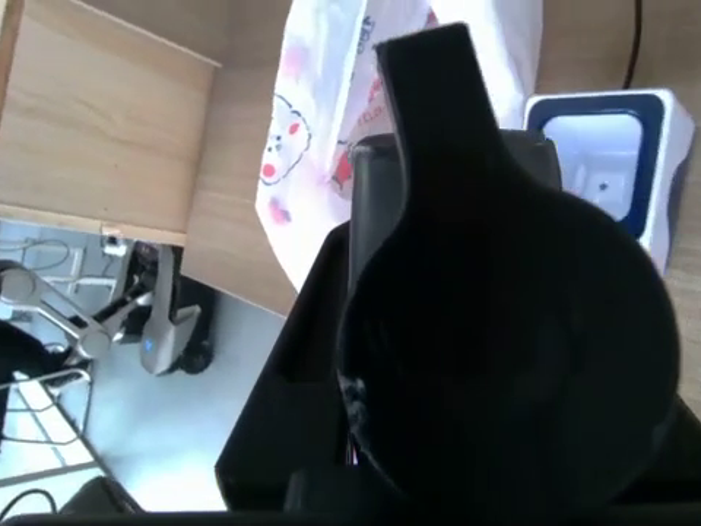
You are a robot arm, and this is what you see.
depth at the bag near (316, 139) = 0.42 meters
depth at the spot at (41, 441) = 2.50 meters
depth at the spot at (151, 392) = 2.14 meters
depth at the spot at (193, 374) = 1.87 meters
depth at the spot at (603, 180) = 0.28 meters
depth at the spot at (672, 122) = 0.27 meters
